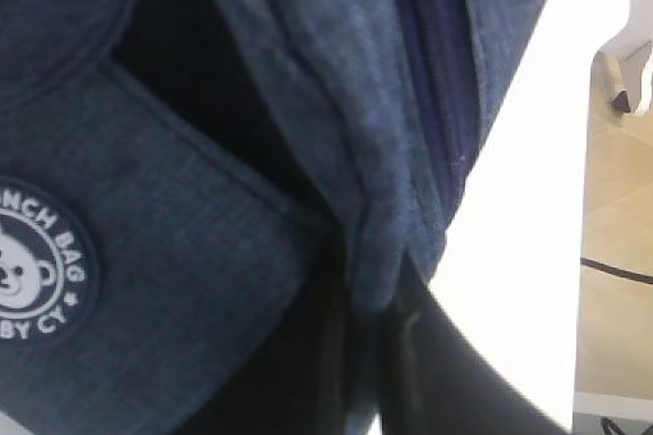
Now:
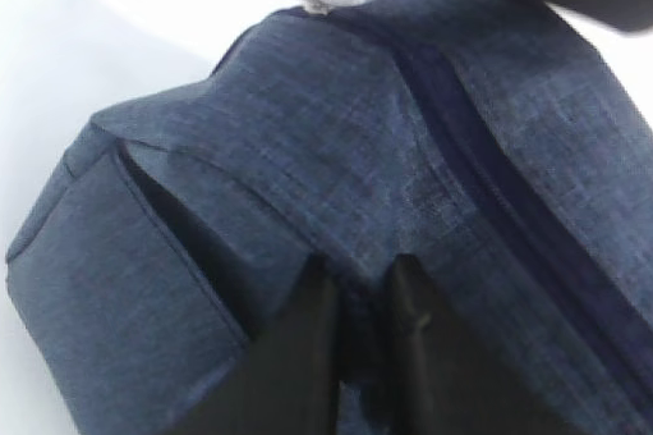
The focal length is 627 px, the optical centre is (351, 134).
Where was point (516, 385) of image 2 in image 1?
on the gripper
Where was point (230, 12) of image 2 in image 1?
out of view
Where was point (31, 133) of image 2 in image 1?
out of view
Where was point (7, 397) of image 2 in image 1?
out of view
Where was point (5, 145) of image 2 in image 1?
out of view
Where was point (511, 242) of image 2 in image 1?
out of view
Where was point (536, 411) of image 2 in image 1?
on the gripper
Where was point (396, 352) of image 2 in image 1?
on the gripper
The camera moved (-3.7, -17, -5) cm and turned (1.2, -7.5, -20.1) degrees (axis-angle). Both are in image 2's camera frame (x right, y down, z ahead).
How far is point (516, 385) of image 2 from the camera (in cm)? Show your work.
Match in image 1: it moves with the camera, so can't triangulate
Depth by eye ≈ 7.7 cm
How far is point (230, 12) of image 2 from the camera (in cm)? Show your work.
Match in image 1: out of view, so can't triangulate
Depth by eye ≈ 31.9 cm
